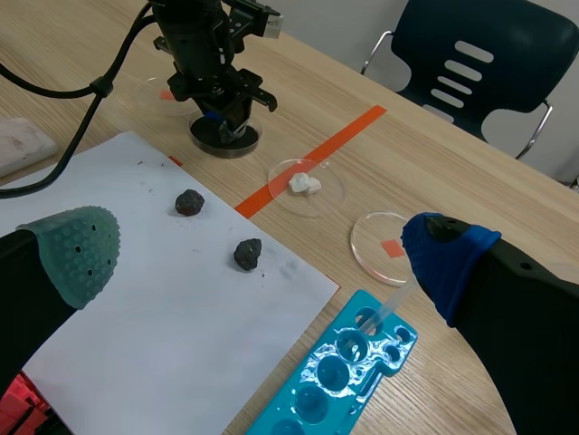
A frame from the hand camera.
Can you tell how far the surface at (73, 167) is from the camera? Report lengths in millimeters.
362 millimeters.
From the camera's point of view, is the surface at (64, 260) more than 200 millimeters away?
No.
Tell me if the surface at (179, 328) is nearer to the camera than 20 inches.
Yes.
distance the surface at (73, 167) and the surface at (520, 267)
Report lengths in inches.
15.9 inches.
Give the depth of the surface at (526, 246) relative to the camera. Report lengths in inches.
16.6 inches.
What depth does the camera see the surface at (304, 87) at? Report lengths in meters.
0.552 meters.
